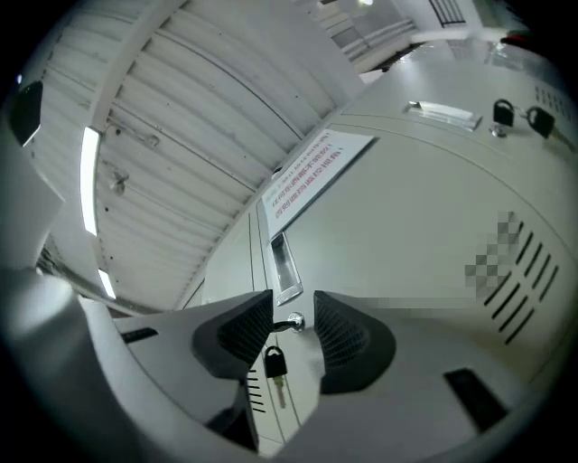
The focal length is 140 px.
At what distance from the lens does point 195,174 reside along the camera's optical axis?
1176mm

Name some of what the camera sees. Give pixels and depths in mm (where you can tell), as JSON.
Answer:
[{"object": "recessed handle", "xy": [284, 268], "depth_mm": 172}, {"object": "black-headed key", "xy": [274, 366]}, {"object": "chrome lock", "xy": [299, 320], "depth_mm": 121}, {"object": "paper label", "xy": [312, 176], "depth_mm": 216}]

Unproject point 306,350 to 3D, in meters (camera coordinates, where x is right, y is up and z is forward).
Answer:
(0.014, -0.116, 0.104)

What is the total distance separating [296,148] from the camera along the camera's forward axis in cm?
123.9

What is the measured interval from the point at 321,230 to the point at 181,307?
400.2 cm

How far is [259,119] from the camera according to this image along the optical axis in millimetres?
1033

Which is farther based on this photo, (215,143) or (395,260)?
(215,143)

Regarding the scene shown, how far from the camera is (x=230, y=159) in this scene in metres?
1.20

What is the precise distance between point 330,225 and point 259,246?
140mm

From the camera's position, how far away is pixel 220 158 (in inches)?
45.86

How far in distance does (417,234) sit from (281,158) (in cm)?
145.8

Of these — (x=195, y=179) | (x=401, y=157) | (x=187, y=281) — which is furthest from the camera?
(x=187, y=281)

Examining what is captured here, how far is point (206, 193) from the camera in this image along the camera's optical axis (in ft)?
4.42

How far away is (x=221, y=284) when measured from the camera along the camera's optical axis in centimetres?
29.2

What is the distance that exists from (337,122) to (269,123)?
1153 millimetres

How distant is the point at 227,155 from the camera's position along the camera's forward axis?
1.16 meters

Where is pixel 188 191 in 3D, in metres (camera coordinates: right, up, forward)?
(-1.119, 0.395, 1.253)

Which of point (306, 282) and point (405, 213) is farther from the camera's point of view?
point (306, 282)
